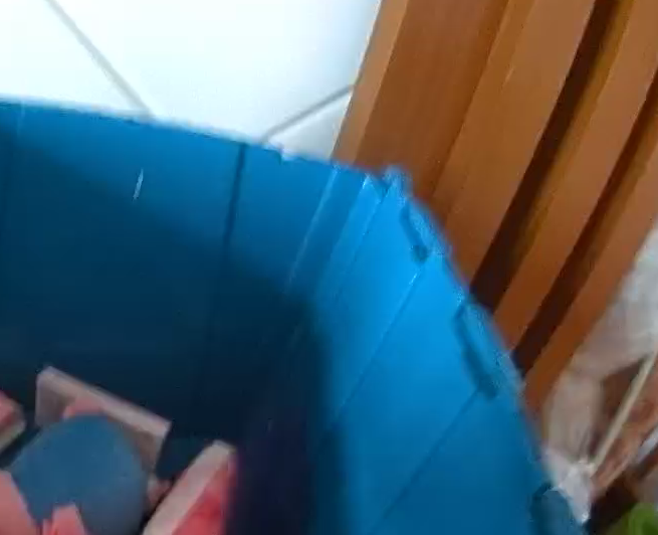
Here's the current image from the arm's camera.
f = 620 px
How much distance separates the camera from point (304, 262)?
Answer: The camera is 474 mm from point (304, 262).
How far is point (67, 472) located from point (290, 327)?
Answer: Around 207 mm.
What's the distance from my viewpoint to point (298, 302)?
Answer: I'd say 489 mm.
